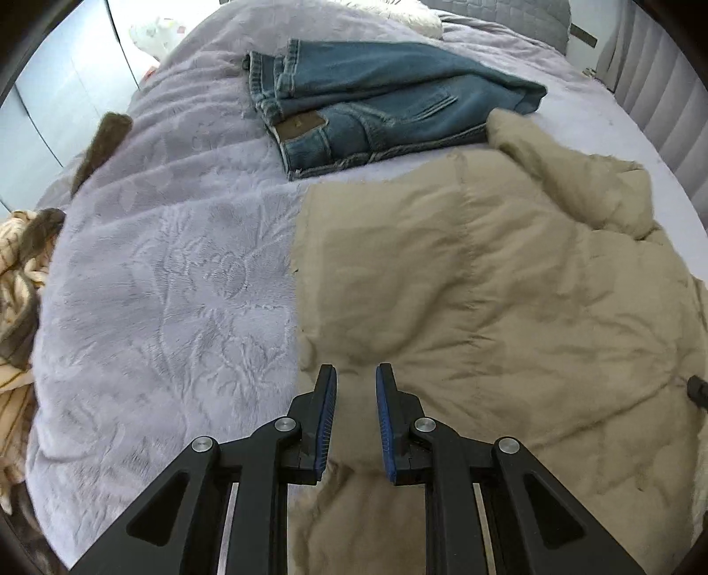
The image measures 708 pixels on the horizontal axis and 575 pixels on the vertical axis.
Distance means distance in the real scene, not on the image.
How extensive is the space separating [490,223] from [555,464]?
0.491 feet

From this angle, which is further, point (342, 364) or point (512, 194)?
point (512, 194)

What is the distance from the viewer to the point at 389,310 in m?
0.131

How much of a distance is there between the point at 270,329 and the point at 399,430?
0.370 feet

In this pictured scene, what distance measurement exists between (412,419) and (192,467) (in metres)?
0.066

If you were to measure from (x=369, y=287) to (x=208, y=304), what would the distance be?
0.106 meters

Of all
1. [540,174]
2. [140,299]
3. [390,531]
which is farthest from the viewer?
[540,174]

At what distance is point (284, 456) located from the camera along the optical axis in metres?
0.065

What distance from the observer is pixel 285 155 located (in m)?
0.213

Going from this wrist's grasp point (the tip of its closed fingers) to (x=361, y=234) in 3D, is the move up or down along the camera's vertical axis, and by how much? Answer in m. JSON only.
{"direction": "up", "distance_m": 0.070}

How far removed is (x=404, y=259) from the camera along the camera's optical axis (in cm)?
13.8

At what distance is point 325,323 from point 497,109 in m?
0.263

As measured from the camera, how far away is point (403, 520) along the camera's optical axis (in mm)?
97

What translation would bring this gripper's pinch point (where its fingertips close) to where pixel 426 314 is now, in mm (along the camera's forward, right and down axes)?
(0, 35, -27)

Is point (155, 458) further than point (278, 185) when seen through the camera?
No

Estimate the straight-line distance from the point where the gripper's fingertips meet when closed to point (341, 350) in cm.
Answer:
1.2

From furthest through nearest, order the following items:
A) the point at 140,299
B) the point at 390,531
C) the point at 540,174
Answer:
1. the point at 540,174
2. the point at 140,299
3. the point at 390,531

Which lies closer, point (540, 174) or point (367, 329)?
point (367, 329)

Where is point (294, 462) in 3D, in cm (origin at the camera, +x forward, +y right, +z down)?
(6.3, -1.6, 4.4)

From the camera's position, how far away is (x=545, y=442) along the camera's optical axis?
0.350ft

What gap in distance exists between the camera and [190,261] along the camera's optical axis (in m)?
0.163

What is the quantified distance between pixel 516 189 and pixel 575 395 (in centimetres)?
14.6

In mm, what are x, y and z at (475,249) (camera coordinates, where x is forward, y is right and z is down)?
(140, 67, -28)

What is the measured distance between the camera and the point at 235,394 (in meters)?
0.144

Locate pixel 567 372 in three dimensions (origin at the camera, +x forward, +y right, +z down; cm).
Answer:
(11.7, 12.2, 4.2)

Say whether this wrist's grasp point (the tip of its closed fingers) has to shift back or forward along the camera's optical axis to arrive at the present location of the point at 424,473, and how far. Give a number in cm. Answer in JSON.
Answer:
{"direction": "back", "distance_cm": 6.8}

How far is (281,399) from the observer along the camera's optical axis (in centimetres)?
14.9
